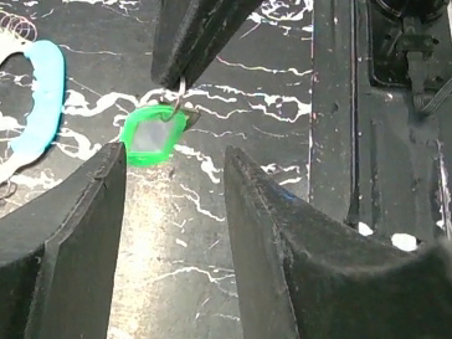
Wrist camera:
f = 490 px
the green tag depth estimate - 7 in
